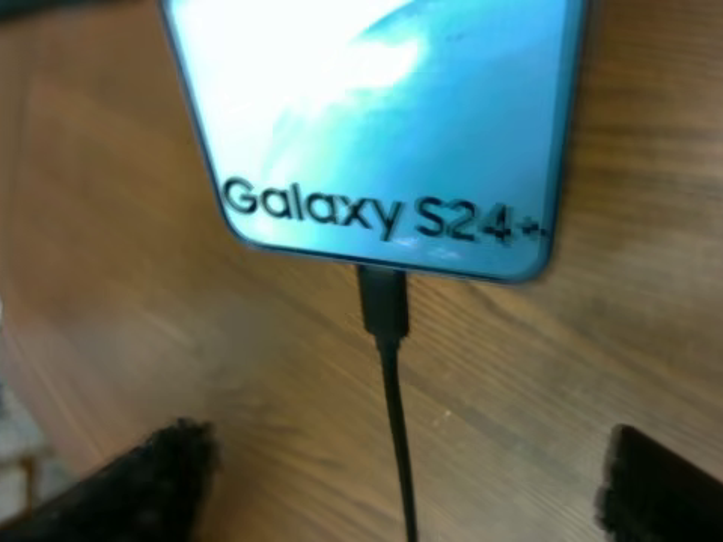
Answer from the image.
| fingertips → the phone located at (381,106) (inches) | 2.5 |
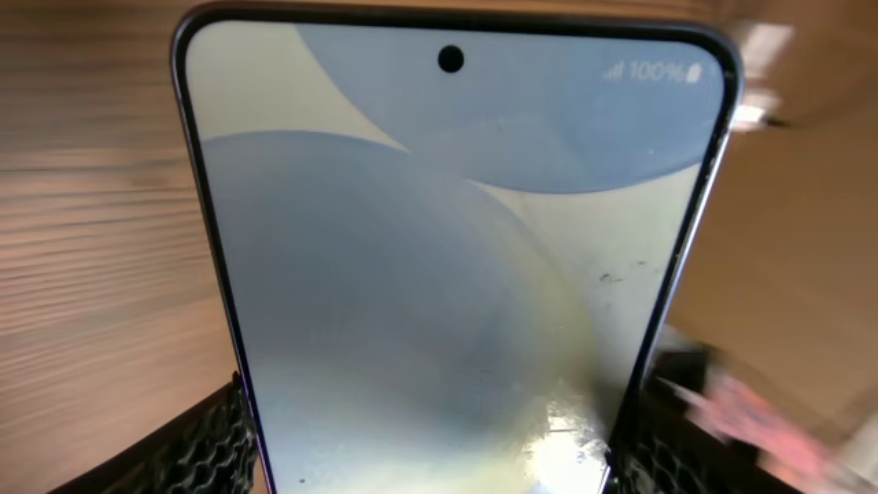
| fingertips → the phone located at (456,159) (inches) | 2.2 |
